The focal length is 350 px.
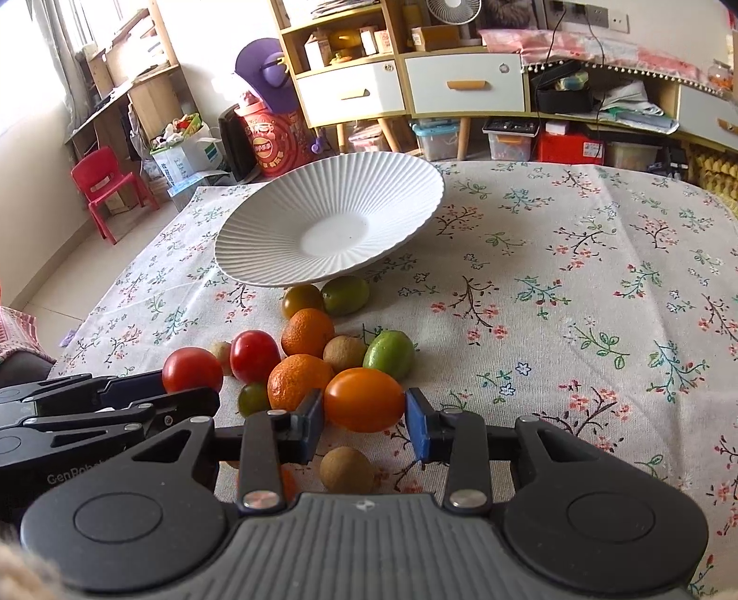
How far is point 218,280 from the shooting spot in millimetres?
322

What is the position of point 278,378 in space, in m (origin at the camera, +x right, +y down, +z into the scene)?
(-0.048, 0.041, 0.179)

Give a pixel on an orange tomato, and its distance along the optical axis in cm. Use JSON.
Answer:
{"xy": [364, 399], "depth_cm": 13.0}

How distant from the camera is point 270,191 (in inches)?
14.06

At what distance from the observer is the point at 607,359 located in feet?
0.56

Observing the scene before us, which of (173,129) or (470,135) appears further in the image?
(173,129)

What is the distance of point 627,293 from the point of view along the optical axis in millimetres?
199

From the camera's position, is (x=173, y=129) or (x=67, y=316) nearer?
(x=67, y=316)

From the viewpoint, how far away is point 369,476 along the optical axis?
0.15 m

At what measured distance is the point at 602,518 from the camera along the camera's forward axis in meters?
0.04

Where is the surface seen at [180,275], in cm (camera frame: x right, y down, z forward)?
(-21.0, -2.9, 35.2)

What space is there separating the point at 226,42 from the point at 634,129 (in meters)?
1.68

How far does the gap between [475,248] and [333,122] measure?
3.523ft

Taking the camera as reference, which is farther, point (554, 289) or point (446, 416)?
point (554, 289)

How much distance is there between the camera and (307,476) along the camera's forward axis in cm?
17.0

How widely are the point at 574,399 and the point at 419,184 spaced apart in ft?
0.72

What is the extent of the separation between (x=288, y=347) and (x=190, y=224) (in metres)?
0.35

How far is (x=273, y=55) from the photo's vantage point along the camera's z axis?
3.464 feet
